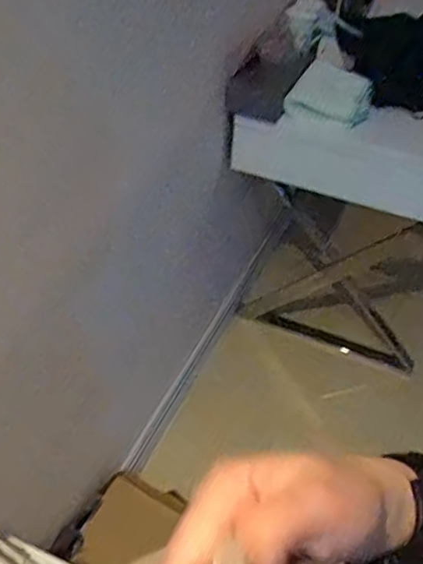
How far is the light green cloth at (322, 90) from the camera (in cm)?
141.4
